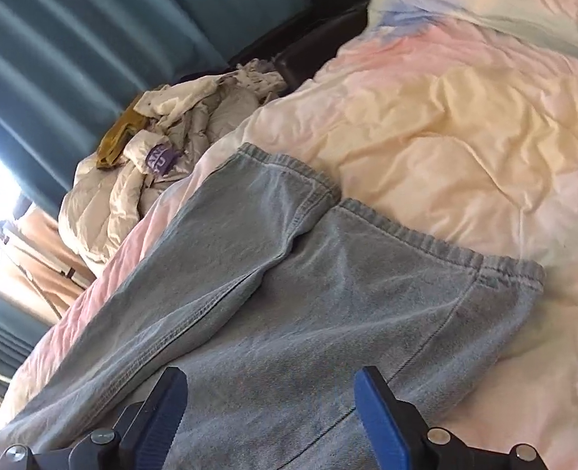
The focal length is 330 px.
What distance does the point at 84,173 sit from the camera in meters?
1.157

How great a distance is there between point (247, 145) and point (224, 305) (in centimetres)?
25.2

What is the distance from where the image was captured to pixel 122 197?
3.048 ft

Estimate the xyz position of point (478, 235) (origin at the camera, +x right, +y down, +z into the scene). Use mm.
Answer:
(155, -5, 232)

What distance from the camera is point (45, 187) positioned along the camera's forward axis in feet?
3.723

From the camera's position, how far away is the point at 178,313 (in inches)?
12.65

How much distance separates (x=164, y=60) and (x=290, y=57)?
28.86 inches

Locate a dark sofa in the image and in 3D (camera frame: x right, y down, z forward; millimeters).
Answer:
(329, 22), at (128, -646, 812)

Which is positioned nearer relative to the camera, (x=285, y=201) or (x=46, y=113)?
(x=285, y=201)

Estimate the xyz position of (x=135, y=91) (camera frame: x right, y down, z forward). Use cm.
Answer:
(-65.2, -66.2, 120.6)

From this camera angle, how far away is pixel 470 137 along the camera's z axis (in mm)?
289

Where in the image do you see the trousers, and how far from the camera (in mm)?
[261,332], 277 mm

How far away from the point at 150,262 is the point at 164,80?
1.184 meters

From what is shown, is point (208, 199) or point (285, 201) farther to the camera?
point (208, 199)

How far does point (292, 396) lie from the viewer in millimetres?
211

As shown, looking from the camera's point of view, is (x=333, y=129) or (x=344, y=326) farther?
(x=333, y=129)

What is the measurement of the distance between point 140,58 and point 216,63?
339 mm

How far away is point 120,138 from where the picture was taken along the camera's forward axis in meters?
0.922

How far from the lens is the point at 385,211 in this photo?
0.301m
